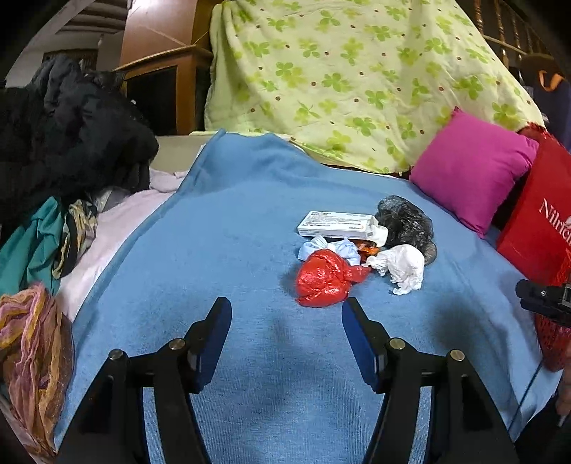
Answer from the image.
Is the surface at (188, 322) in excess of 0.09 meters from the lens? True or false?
true

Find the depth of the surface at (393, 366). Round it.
about 0.06 meters

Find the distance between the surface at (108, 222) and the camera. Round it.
about 0.33 meters

